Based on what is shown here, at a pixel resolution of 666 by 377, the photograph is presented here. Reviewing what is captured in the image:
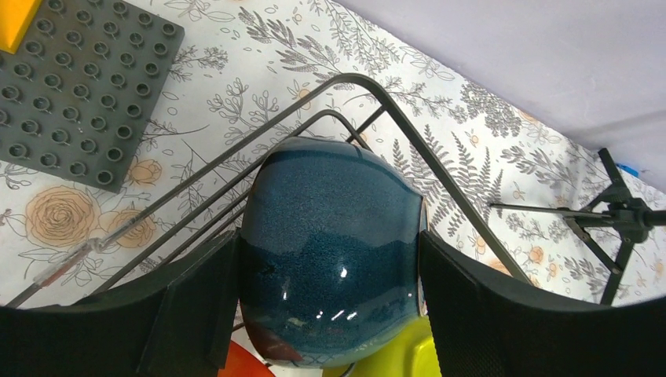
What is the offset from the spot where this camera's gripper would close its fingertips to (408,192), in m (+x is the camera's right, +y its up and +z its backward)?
(0.036, 0.018, -0.003)

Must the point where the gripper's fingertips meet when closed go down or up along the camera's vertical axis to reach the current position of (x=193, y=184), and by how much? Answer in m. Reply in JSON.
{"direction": "up", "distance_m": 0.024}

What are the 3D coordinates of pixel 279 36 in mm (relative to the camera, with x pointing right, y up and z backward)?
(-46, 128, -276)

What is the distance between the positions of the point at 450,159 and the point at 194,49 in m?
0.24

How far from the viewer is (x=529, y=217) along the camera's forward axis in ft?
1.14

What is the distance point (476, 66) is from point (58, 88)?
33.7 centimetres

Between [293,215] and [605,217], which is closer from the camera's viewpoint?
[293,215]

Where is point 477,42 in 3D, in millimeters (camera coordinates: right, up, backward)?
(125, 131, -295)

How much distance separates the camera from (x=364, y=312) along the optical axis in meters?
0.13

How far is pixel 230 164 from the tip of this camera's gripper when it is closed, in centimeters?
13.6

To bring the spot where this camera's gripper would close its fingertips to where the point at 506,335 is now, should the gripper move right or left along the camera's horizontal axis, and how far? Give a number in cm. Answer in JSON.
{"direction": "right", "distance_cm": 3.8}

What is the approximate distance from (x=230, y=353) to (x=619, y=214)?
0.34 meters

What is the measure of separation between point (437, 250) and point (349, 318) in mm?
45

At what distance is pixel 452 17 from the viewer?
0.28 metres

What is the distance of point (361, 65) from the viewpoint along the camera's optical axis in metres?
0.30

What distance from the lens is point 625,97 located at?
0.990 feet

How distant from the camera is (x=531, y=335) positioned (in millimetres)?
61

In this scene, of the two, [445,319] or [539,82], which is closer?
[445,319]

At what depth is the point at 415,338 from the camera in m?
0.20

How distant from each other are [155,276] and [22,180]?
7.59 inches

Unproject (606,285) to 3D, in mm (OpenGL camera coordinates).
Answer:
(281, -97, -345)

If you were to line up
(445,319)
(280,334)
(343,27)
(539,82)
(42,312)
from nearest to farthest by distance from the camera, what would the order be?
(42,312) < (445,319) < (280,334) < (343,27) < (539,82)

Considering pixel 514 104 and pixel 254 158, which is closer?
pixel 254 158

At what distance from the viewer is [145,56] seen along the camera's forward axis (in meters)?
0.23

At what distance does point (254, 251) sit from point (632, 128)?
0.40m

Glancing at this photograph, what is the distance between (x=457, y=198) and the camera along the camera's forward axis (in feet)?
0.61

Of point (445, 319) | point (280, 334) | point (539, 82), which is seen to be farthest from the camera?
point (539, 82)
